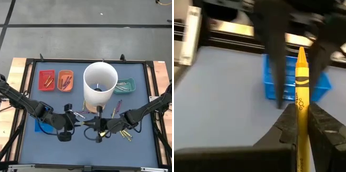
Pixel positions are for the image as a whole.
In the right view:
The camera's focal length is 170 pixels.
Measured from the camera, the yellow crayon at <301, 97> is 104 millimetres away.
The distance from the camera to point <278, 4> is 123 millimetres.
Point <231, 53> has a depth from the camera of 527 millimetres.
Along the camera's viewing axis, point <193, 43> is 463 millimetres out.
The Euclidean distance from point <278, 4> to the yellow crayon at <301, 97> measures 69 millimetres.
